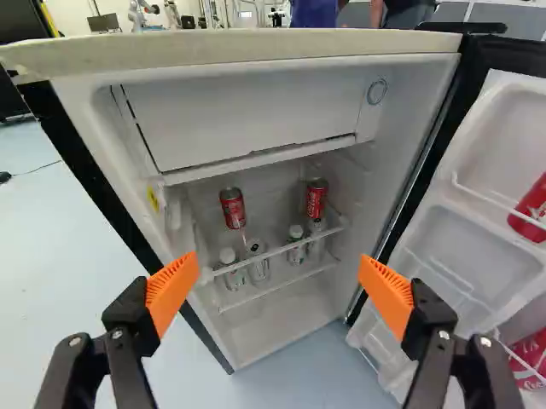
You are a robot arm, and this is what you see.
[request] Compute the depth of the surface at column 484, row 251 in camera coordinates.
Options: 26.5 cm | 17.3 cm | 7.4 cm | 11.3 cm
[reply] 26.5 cm
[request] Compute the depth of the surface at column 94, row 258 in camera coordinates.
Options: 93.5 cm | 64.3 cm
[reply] 93.5 cm
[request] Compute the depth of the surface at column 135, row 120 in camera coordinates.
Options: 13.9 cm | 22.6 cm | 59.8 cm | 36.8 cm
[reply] 22.6 cm
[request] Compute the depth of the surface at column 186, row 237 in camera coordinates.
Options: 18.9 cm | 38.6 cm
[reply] 38.6 cm
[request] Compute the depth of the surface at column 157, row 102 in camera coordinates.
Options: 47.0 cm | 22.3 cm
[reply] 22.3 cm
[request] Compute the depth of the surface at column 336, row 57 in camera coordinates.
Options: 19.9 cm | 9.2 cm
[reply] 19.9 cm
